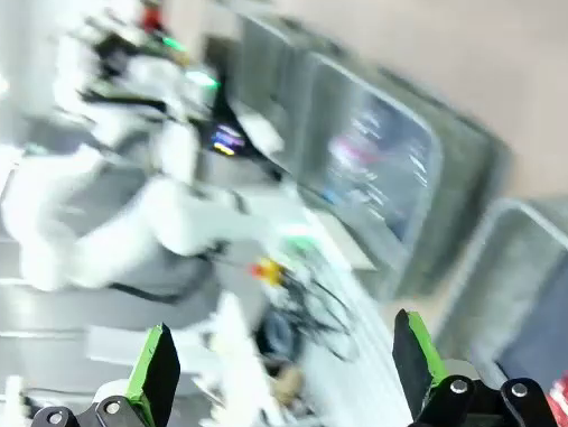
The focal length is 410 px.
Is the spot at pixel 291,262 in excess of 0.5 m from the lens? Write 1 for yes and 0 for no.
1
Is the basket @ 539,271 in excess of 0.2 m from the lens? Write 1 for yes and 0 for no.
1
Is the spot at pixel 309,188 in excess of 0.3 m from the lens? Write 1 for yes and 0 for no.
1
